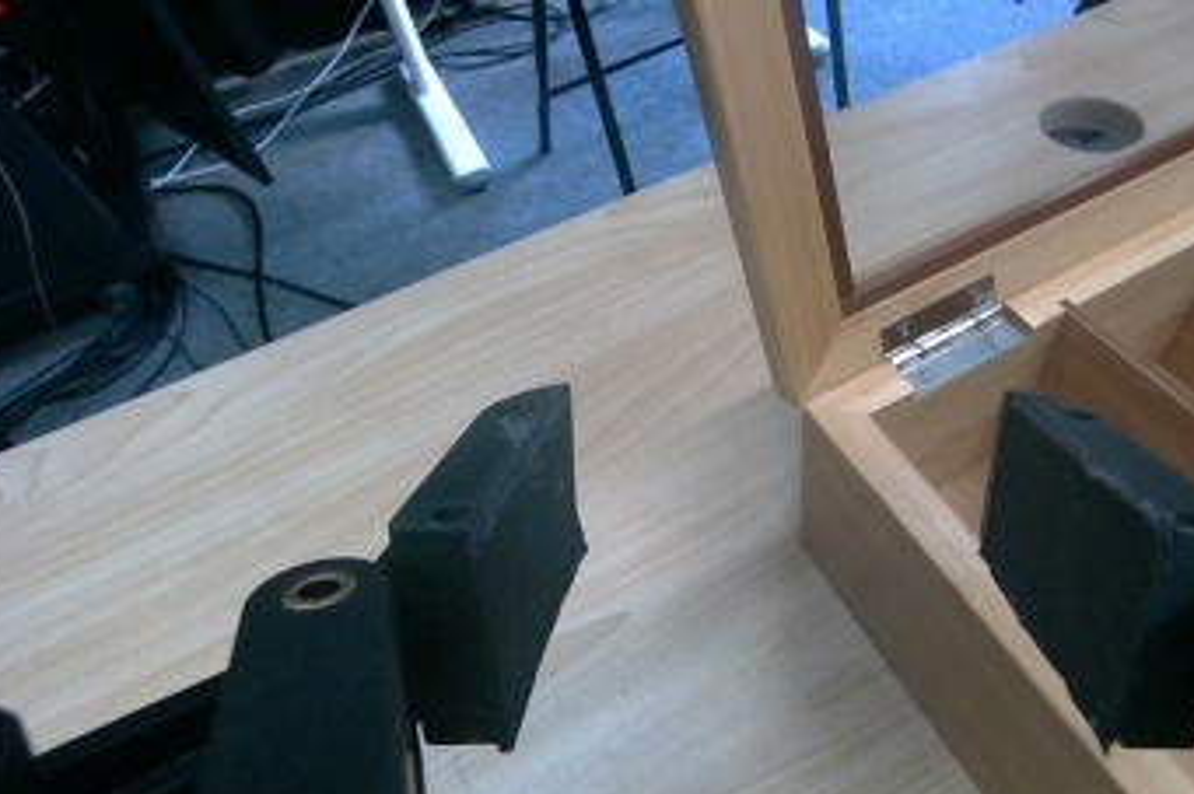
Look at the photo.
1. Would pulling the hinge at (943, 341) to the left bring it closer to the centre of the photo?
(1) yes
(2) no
(1) yes
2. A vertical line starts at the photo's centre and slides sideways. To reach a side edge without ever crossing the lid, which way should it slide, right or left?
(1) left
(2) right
(1) left
